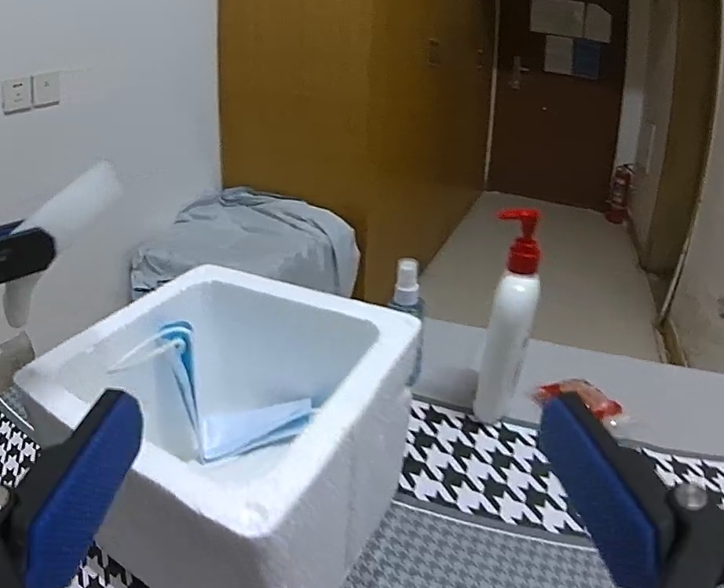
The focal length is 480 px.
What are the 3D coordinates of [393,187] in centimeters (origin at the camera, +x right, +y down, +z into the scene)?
(11.7, -39.6, 176.1)

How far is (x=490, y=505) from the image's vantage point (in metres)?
0.353

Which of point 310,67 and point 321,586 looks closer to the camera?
point 321,586

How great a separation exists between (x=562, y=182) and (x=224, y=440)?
3.825 meters

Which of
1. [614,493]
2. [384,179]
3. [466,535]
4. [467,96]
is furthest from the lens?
[467,96]

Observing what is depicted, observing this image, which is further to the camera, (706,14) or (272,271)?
(706,14)

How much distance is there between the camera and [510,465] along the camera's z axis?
0.391 meters

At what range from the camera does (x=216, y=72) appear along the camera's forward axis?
1521mm

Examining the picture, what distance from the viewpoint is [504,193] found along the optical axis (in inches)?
149.85

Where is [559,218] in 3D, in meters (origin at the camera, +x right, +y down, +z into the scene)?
(1.470, -0.537, 3.332)

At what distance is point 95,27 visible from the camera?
101.0 centimetres

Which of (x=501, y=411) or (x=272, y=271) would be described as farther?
(x=272, y=271)

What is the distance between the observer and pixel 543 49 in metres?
3.180

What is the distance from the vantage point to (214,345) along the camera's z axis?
1.137 ft

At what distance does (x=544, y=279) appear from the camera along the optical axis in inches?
96.27

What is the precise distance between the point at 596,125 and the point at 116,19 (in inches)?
133.87

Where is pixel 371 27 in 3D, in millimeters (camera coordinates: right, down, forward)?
(34, -789, 1273)

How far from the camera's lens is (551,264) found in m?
2.620

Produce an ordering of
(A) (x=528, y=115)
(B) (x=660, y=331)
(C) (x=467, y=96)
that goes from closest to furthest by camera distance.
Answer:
(B) (x=660, y=331) < (C) (x=467, y=96) < (A) (x=528, y=115)

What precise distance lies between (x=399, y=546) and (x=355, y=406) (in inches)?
6.65

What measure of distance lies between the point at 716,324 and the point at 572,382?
1.341 metres

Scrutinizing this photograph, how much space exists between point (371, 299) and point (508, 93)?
100.72 inches

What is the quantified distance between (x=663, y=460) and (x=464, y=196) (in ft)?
9.487
